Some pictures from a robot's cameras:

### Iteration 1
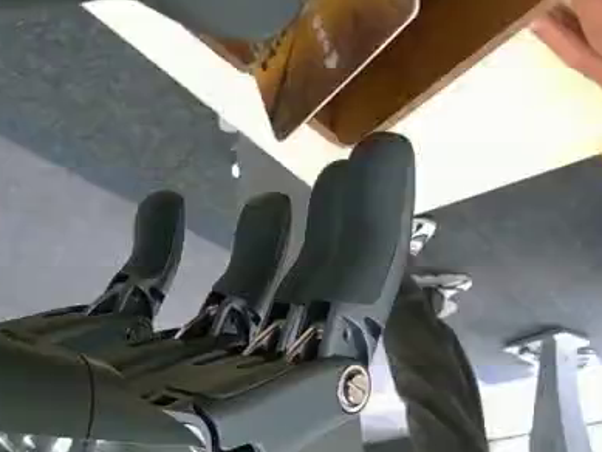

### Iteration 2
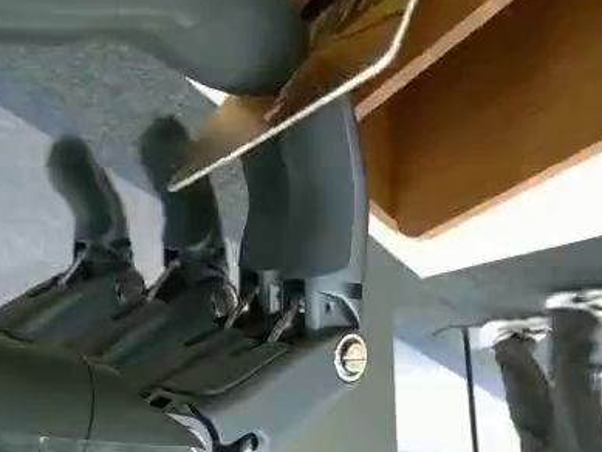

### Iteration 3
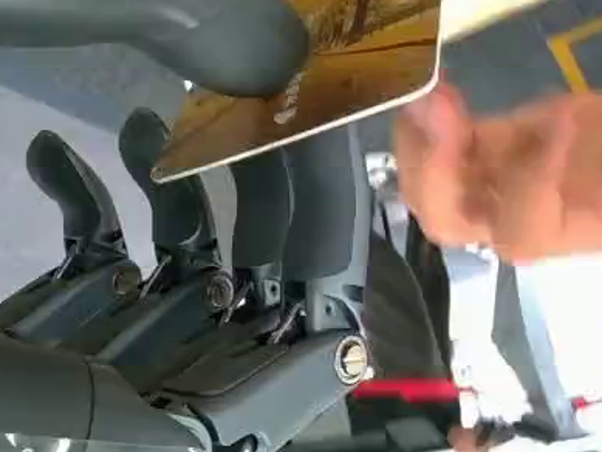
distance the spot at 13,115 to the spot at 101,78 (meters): 0.28
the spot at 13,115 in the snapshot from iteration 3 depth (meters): 1.79
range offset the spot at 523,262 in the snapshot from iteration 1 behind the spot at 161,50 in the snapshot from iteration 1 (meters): 2.23
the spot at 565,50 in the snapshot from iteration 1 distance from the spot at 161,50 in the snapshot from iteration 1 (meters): 0.20
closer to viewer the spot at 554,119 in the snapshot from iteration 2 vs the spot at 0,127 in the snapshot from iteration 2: spot at 554,119 in the snapshot from iteration 2
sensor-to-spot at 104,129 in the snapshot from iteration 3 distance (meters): 1.95
